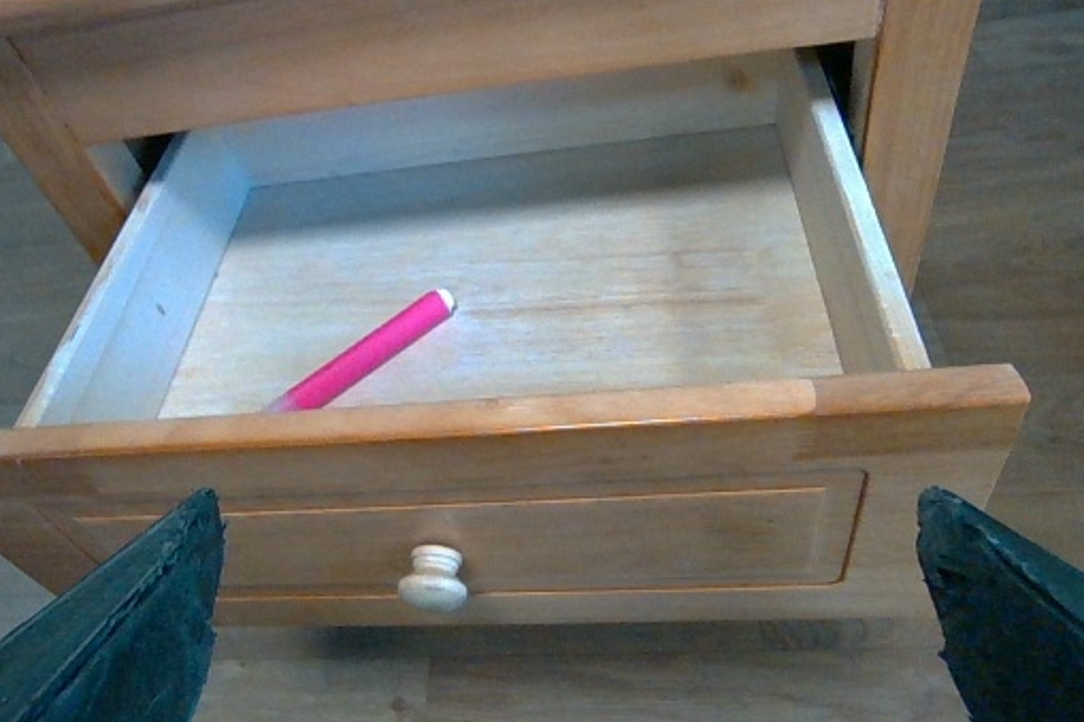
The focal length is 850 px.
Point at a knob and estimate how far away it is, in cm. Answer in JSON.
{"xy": [429, 588], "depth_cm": 29.5}
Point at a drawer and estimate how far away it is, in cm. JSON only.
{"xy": [680, 412], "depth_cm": 24.5}
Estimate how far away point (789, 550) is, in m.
0.293
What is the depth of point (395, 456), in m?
0.267
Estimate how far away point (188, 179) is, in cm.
47.9
